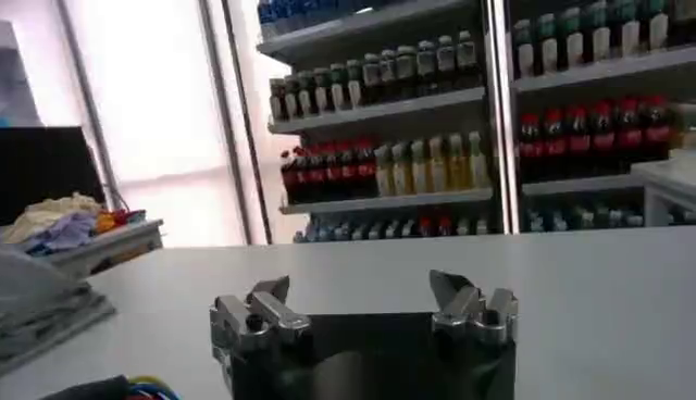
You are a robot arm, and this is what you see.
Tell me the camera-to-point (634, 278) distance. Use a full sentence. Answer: Measured from the camera, point (634, 278) is 40 centimetres away.
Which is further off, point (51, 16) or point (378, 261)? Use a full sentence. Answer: Of point (51, 16) and point (378, 261), the more remote from the camera is point (51, 16).
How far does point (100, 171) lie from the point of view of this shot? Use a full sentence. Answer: Point (100, 171) is at a depth of 279 centimetres.
